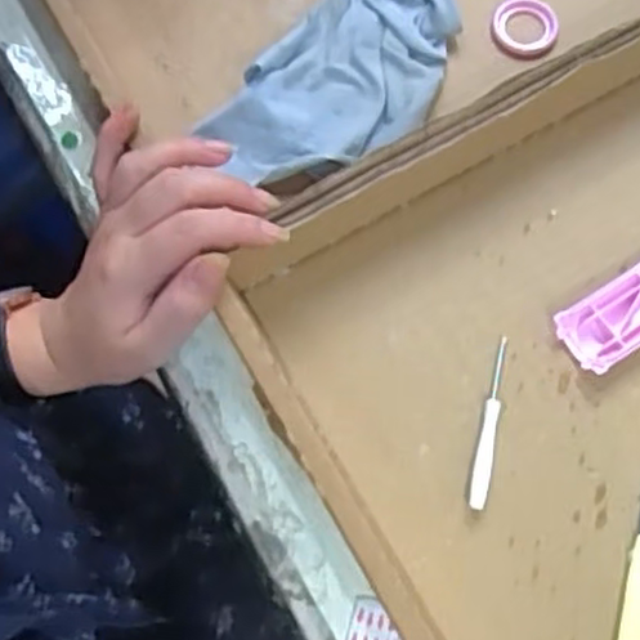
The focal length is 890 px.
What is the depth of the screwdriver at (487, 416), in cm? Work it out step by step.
Edge pixels: (503, 337), (474, 516)
Actual size across the view ≈ 8.5 cm
Size in pixels = √((503 - 474)² + (516 - 337)²) = 181 px
Distance from the camera = focal length · actual size / size in pixels = 890 · 8.5 / 181 = 41.8 cm
